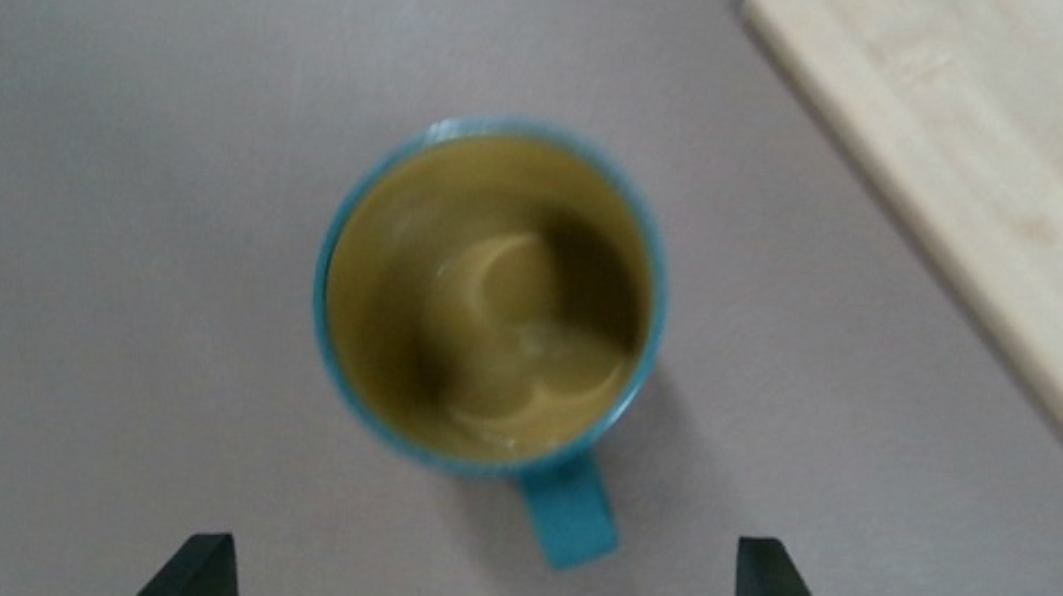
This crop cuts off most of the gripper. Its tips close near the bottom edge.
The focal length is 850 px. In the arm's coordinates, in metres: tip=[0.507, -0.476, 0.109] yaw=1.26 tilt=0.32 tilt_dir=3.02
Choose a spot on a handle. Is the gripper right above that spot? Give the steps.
Handle: pixel (564, 496)
Going straight down, the gripper lands at: (532, 535)
Gap right in the image ≈ 0.014 m
Gap up in the image ≈ 0.015 m
Image right, in the arm's axes = (cos(yaw), sin(yaw)) = (cos(1.26), sin(1.26)) = (0.306, 0.952)
Image up, in the arm's axes = (-sin(yaw), cos(yaw)) = (-0.952, 0.306)
Move = gap right × image right + gap up × image up = 0.014 × (0.306, 0.952) + 0.015 × (-0.952, 0.306) = (-0.010, 0.018) m
New position = tip + move = (0.507, -0.476) + (-0.010, 0.018) = (0.497, -0.458) m
Distance to move = √((-0.010)² + 0.018²) = 0.021 m
Lined up (within 0.02 m)? 0.021 ≥ 0.02, so no
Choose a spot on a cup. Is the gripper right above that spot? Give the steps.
Cup: pixel (492, 290)
Going straight down, the gripper lands at: (532, 535)
Gap right in the image ≈ -0.012 m
Gap up in the image ≈ 0.081 m
Image right, in the arm's axes = (cos(yaw), sin(yaw)) = (cos(1.26), sin(1.26)) = (0.306, 0.952)
Image up, in the arm's axes = (-sin(yaw), cos(yaw)) = (-0.952, 0.306)
Move = gap right × image right + gap up × image up = -0.012 × (0.306, 0.952) + 0.081 × (-0.952, 0.306) = (-0.081, 0.013) m
New position = tip + move = (0.507, -0.476) + (-0.081, 0.013) = (0.426, -0.463) m
Distance to move = √((-0.081)² + 0.013²) = 0.082 m
Lined up (within 0.02 m)? 0.082 ≥ 0.02, so no
